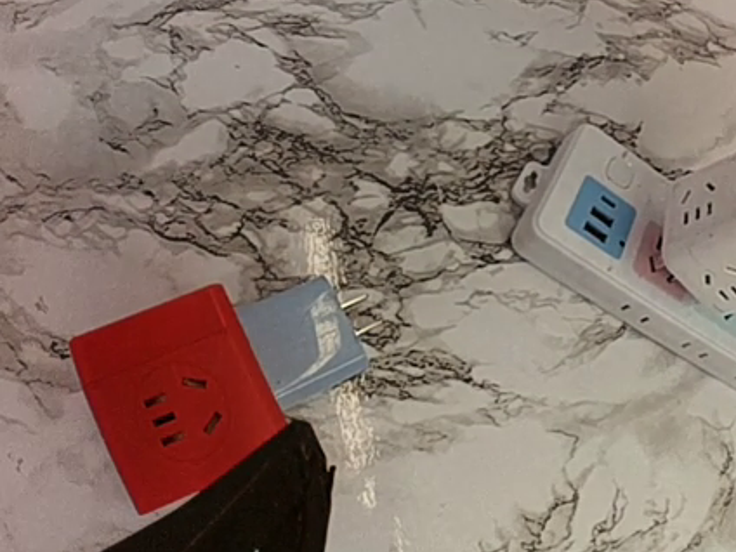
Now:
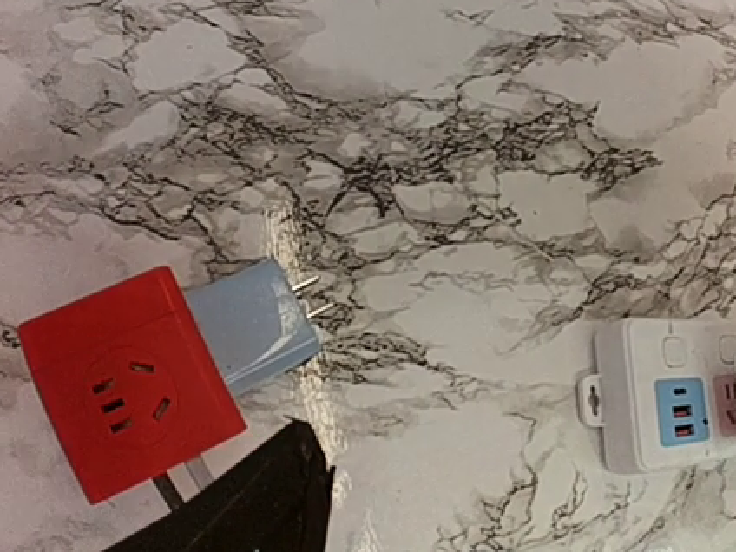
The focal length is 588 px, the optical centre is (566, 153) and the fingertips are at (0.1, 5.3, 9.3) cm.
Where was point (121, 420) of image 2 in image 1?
[172, 434]
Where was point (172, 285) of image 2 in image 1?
[225, 302]
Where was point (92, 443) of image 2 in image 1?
[143, 455]
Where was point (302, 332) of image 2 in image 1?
[351, 349]
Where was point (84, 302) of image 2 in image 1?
[137, 318]
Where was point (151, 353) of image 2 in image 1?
[203, 368]
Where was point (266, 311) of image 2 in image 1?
[314, 328]
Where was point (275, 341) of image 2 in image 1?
[322, 357]
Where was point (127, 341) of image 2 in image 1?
[180, 356]
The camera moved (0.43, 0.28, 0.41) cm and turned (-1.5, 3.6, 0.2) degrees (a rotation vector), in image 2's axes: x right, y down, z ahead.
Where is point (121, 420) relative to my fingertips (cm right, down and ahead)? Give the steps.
Match in image 1: (172, 434)
Lens distortion: too large to triangulate
Estimated depth ≈ 12.6 cm
Right of the camera ≈ -13.1 cm
Down from the camera ≈ 7.9 cm
From the fingertips = (right, down, depth) − fingertips = (-13.1, 7.9, 12.6) − (0.1, 5.3, 9.3) = (-13.2, 2.6, 3.3) cm
Between the fingers? no
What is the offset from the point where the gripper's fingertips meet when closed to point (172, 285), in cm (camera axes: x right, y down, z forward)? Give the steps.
Match in image 1: (225, 302)
Lens distortion: too large to triangulate
Estimated depth ≈ 15.4 cm
Right of the camera ≈ -12.5 cm
Down from the camera ≈ 4.2 cm
From the fingertips = (right, down, depth) − fingertips = (-12.5, 4.2, 15.4) − (0.1, 5.3, 9.3) = (-12.6, -1.1, 6.1) cm
Between the fingers? no
